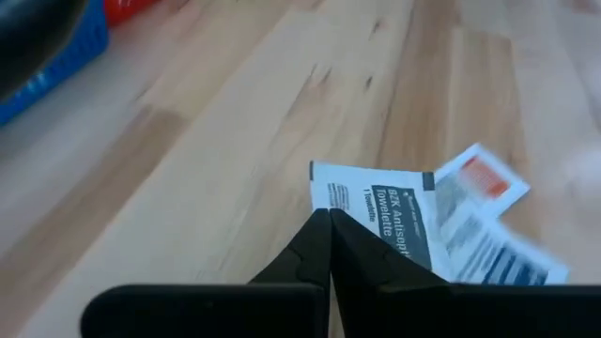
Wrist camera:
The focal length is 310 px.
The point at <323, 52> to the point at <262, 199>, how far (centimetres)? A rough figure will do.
13 cm.

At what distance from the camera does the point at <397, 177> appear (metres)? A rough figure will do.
0.15 m.

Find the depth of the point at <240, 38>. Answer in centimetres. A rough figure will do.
22 cm.

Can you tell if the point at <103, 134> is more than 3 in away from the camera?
Yes.

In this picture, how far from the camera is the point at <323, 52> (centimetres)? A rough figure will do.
21 cm.

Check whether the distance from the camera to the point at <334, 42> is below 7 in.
No.

